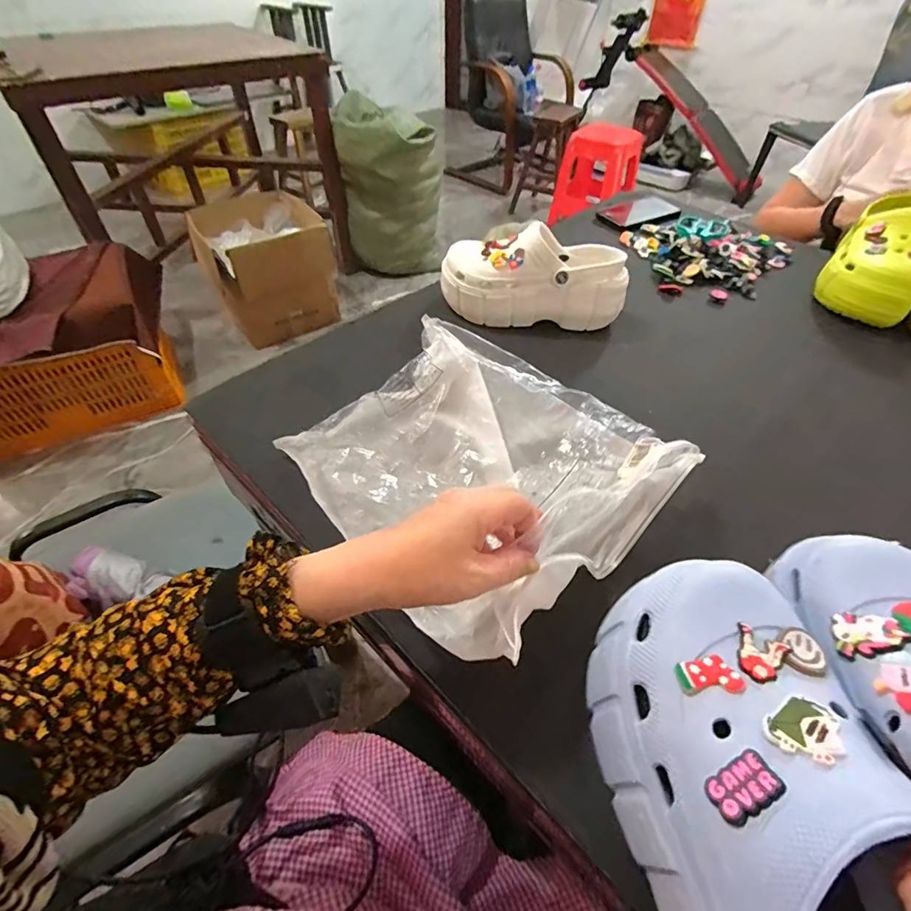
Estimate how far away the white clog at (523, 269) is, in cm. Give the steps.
Edge pixels: (440, 271), (629, 279)
Physical size across the line of sight ≈ 25.3 cm
Size in the image = √((629 − 440)² + (279 − 271)²) = 189 px
Focal length ≈ 480 px
Distance from the camera = focal length × physical size ÷ size in the image = 480 × 25.3 ÷ 189 = 64.3 cm
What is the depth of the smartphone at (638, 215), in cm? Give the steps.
Edge pixels: (599, 221), (675, 205)
Physical size across the line of sight ≈ 14.9 cm
Size in the image = √((675 − 599)² + (221 − 205)²) = 78 px
Distance from the camera = focal length × physical size ÷ size in the image = 480 × 14.9 ÷ 78 = 91.7 cm
